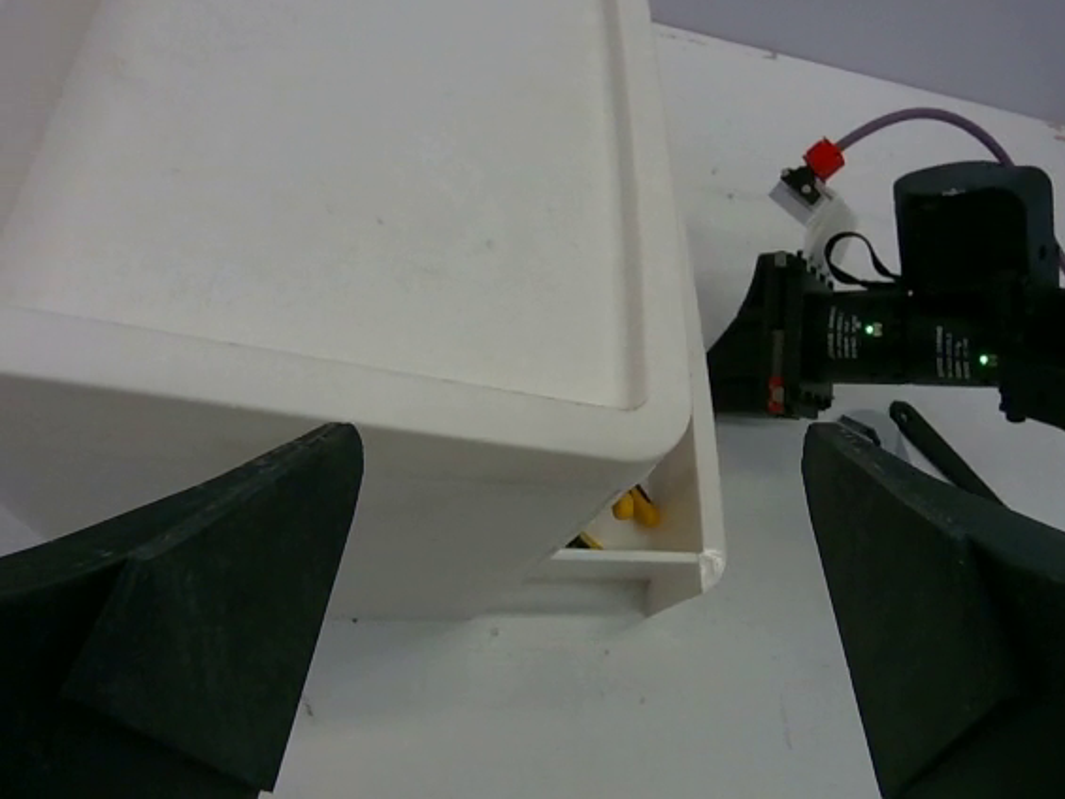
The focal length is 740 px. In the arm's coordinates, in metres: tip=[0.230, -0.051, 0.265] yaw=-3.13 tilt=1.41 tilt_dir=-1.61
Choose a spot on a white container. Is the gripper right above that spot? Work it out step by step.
White container: pixel (332, 159)
Spot straight below the gripper: (422, 641)
Error right in the image ≈ -0.066 m
Error up in the image ≈ 0.101 m
Image right, in the arm's axes = (cos(yaw), sin(yaw)) = (cos(-3.13), sin(-3.13)) = (-1.000, -0.012)
Image up, in the arm's axes = (-sin(yaw), cos(yaw)) = (0.012, -1.000)
Move = error right × image right + error up × image up = -0.066 × (-1.000, -0.012) + 0.101 × (0.012, -1.000) = (0.067, -0.100) m
Goal = tip + move = (0.230, -0.051) + (0.067, -0.100) = (0.297, -0.151) m
Length of the move = √(0.067² + (-0.100)²) = 0.120 m
Lined up (within 0.02 m)? 0.120 ≥ 0.02, so no
